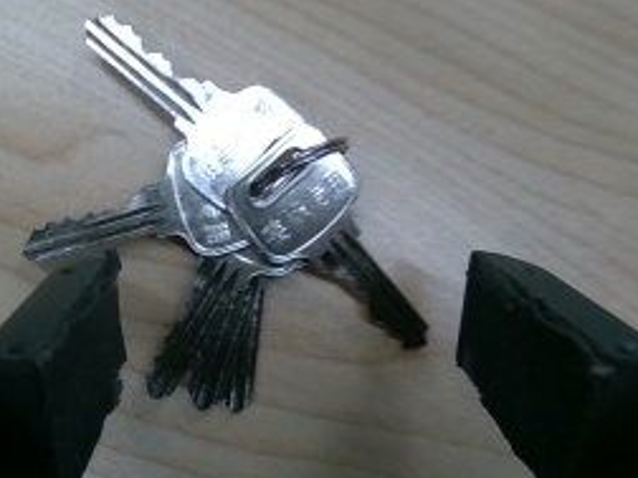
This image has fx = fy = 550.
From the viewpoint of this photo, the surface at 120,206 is 0.111 metres away.
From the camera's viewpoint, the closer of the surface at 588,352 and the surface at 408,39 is the surface at 588,352.
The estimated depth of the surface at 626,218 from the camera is 0.128 metres.
